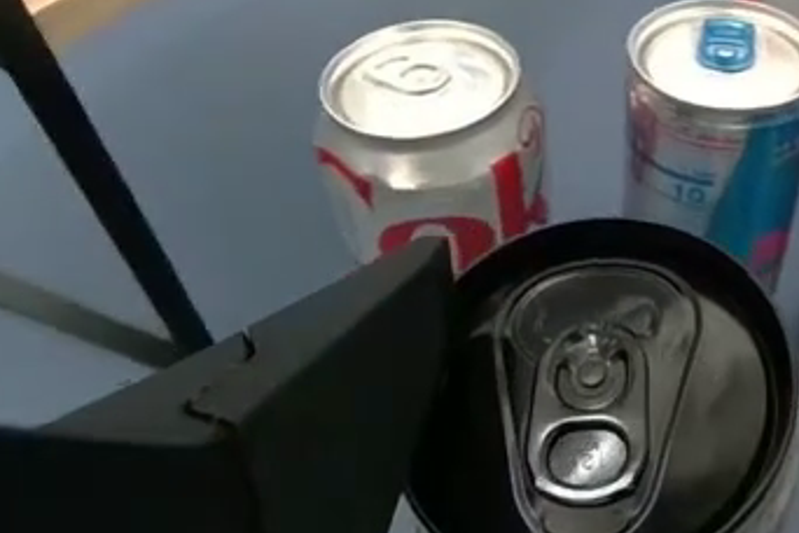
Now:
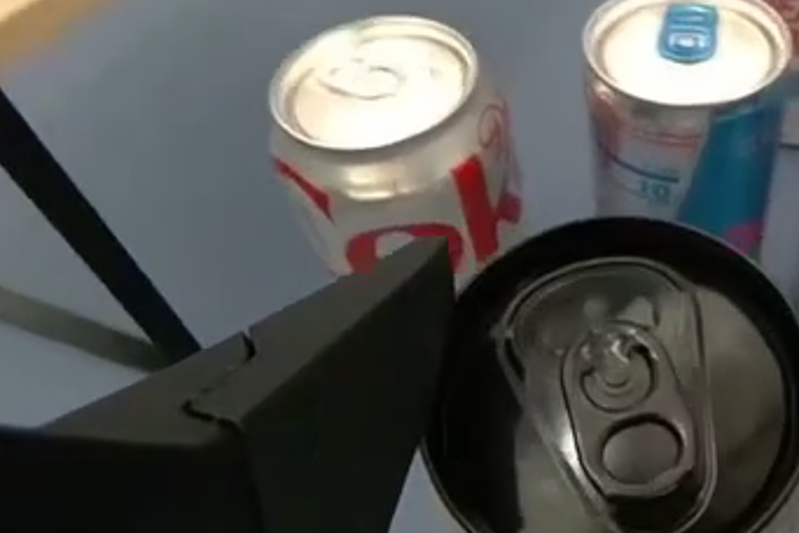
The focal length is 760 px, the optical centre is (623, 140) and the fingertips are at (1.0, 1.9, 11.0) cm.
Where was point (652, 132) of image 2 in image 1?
[693, 134]
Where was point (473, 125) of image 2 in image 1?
[513, 123]
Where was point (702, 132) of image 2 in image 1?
[740, 136]
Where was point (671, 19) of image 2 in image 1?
[709, 32]
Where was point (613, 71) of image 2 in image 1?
[655, 75]
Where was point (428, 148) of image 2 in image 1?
[470, 142]
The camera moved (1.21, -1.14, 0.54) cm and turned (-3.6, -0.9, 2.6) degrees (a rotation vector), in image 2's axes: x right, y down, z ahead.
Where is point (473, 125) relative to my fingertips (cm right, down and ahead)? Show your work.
In image 1: (513, 123)
Lens distortion: small
Corrected for the turn = (513, 123) rotated by (3.6, 0.9, -2.6) degrees = (523, 80)
Shift in x = 523 − 473 = 50 px
Pixels from centre = 523 − 623 = -100 px
Depth = (focal length × move right − pixels from centre × move ahead) / shift = (760 × 1.21 − (-100) × 0.54) / 50 = (919.6 − (-54)) / 50 = 973.6 / 50 = 19.5 cm
Right of the camera = (x − centre x) × depth / focal length = (473 − 623) × 19.5 / 760 = -3.8 cm
Down from the camera = (y − centre y) × depth / focal length = (125 − 140) × 19.5 / 760 = -0.4 cm
From the fingertips = (right, down, depth) − fingertips = (-3.8, -0.4, 19.5) − (1.0, 1.9, 11.0) = (-4.8, -2.3, 8.5) cm
Between the fingers? no
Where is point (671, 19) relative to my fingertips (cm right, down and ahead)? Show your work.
In image 1: (709, 32)
Lens distortion: small
Corrected for the turn = (709, 32) rotated by (3.6, 0.9, -2.6) degrees = (716, -22)
Shift in x = 716 − 671 = 45 px
Pixels from centre = 716 − 623 = 93 px
Depth = (focal length × move right − pixels from centre × move ahead) / shift = (760 × 1.21 − 93 × 0.54) / 45 = (919.6 − 50.22) / 45 = 869.38 / 45 = 19.3 cm
Right of the camera = (x − centre x) × depth / focal length = (671 − 623) × 19.3 / 760 = 1.2 cm
Down from the camera = (y − centre y) × depth / focal length = (19 − 140) × 19.3 / 760 = -3.1 cm
From the fingertips = (right, down, depth) − fingertips = (1.2, -3.1, 19.3) − (1.0, 1.9, 11.0) = (0.2, -5.0, 8.3) cm
Between the fingers? no
